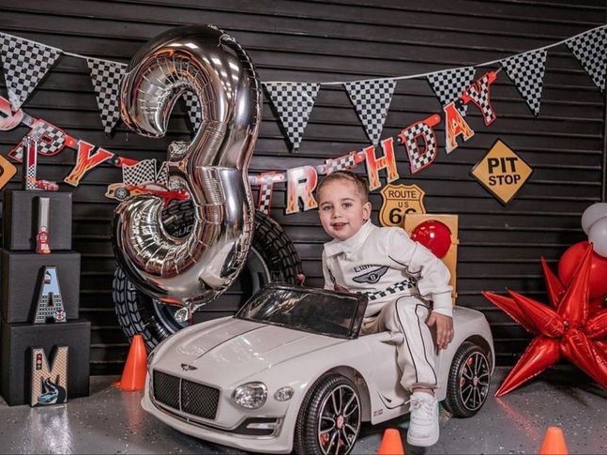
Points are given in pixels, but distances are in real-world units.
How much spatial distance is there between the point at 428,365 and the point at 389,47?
2578mm

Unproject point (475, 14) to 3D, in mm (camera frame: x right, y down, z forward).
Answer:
(1268, -1573, 4873)

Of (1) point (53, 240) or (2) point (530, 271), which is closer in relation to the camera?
(1) point (53, 240)

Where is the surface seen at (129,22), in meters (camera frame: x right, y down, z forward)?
(-1.15, -1.35, 4.35)

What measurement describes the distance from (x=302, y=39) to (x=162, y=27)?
3.13 ft

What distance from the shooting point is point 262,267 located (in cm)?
425

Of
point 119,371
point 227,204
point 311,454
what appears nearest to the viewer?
point 311,454

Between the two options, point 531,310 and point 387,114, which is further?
point 387,114

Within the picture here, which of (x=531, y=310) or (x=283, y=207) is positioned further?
(x=283, y=207)

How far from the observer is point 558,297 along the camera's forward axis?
4.17 meters

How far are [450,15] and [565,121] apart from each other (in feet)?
3.94

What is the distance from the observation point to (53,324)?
351 centimetres

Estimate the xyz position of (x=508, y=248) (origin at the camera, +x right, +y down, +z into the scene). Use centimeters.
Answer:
(155, 16, 499)

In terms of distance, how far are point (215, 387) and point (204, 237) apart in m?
0.92

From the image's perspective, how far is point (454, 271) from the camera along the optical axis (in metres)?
4.37

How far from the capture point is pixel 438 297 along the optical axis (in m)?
3.24

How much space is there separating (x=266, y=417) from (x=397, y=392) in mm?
752

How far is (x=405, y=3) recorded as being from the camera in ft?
15.6

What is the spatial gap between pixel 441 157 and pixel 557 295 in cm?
129

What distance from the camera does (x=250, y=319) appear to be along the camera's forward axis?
130 inches

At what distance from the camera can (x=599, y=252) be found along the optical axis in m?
4.18

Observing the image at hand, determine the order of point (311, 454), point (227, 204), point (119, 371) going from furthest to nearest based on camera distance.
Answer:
point (119, 371) > point (227, 204) > point (311, 454)

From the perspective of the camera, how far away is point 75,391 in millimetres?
3610
